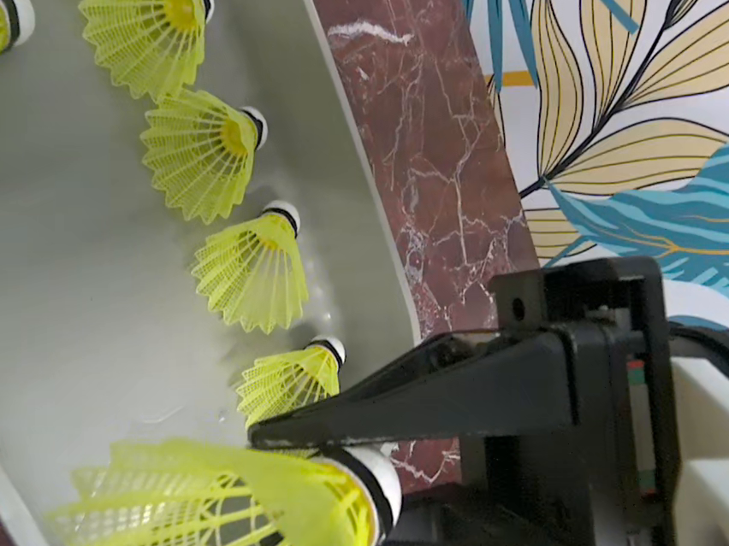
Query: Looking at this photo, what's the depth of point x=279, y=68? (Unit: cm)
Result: around 35.7 cm
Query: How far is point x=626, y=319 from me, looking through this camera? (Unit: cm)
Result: around 15.3 cm
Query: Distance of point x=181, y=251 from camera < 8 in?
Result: no
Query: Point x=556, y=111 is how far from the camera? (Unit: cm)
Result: around 69.8 cm
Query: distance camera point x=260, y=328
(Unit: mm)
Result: around 350 mm
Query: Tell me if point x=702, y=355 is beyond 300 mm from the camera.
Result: no
